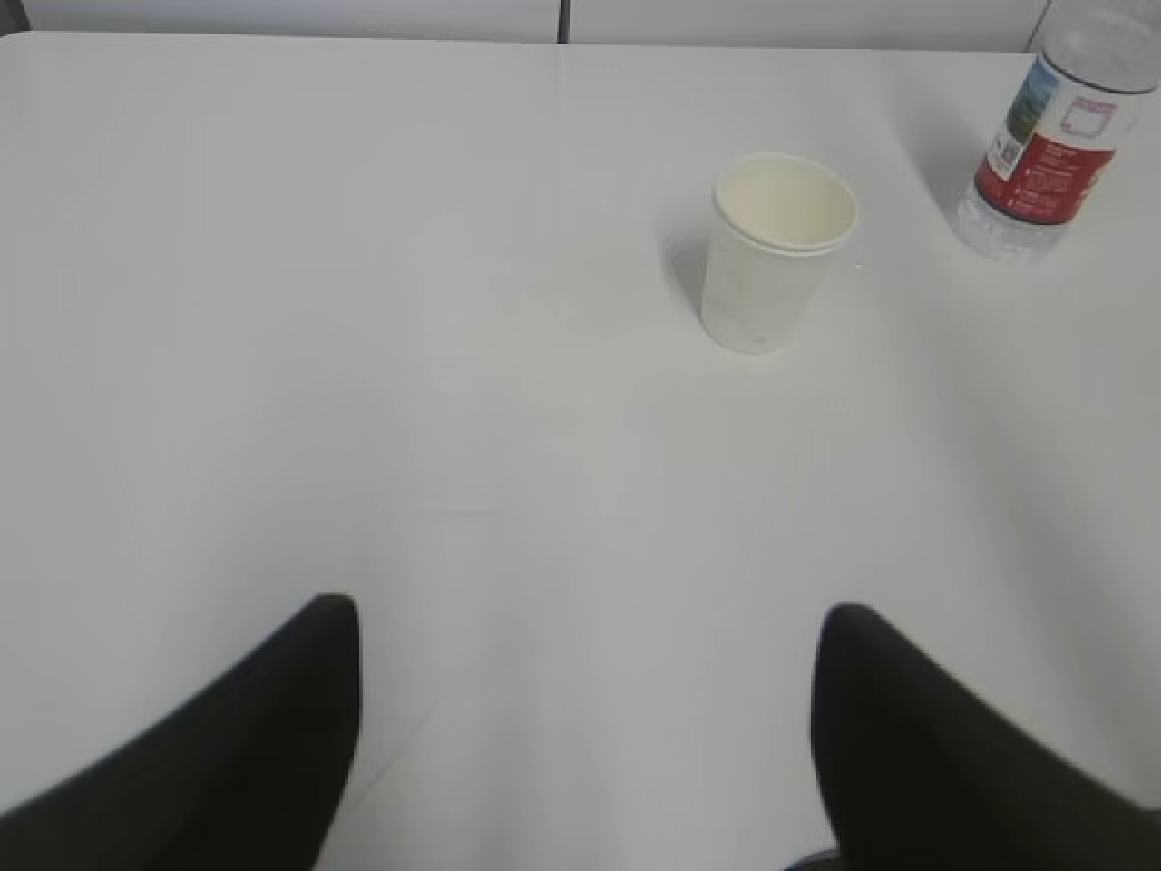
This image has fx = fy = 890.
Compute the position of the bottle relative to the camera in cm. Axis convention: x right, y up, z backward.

(25.9, 16.8, -45.3)

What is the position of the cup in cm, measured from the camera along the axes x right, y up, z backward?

(10.5, 10.2, -46.3)

